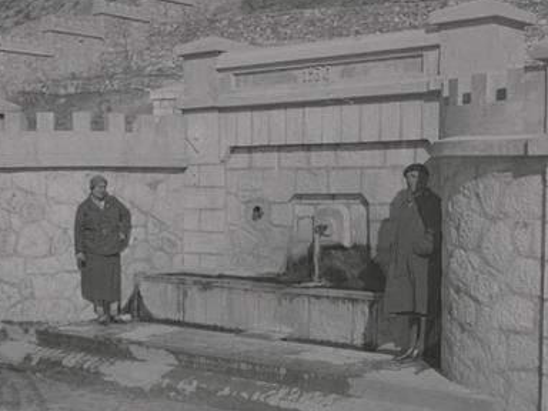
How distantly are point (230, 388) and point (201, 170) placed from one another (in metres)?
4.18

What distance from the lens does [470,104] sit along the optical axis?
279 inches

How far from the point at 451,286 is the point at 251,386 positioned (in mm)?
1921

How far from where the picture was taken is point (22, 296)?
34.7 ft

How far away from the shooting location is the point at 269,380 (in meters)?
7.78

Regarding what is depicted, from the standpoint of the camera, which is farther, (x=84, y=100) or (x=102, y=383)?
(x=84, y=100)

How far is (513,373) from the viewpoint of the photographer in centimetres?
668

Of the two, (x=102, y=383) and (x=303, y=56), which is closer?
(x=102, y=383)

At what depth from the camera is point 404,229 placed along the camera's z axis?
7730mm

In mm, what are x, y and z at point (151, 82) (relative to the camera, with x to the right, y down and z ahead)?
(-2612, -2638, 19302)

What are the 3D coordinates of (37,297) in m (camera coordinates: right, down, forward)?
(-2.81, 1.09, 10.60)

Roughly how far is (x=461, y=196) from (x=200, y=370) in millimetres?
2909

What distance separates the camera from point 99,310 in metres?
10.3

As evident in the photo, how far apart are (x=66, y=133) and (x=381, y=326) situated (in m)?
4.61

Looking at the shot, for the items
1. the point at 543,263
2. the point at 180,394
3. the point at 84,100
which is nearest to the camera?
the point at 543,263

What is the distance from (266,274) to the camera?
10.7 m

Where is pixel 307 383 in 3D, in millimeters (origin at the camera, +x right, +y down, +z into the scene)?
(283, 1500, 7536)

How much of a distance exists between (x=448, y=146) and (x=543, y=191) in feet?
3.10

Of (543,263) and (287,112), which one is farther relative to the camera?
(287,112)

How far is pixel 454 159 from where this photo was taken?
23.7ft

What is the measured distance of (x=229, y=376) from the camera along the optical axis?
316 inches

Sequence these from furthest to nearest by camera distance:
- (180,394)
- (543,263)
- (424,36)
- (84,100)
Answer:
(84,100) > (424,36) > (180,394) > (543,263)

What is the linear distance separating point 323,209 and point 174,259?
2.27 metres
